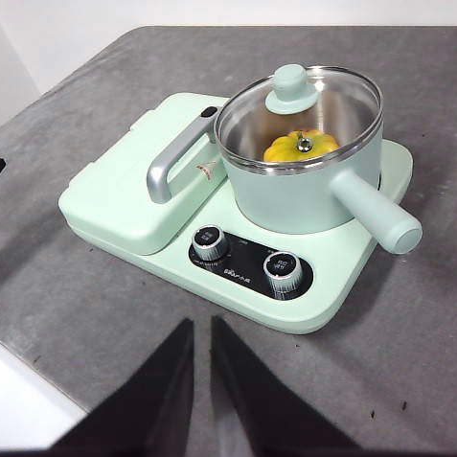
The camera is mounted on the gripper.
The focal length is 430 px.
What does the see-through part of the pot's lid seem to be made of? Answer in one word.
Glass
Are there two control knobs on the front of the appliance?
Yes, there are two knobs on its front panel.
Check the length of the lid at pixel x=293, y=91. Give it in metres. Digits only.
0.156
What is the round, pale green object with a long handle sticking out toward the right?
It is a cooking pot.
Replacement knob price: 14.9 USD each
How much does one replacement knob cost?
One replacement knob costs 14.9 USD.
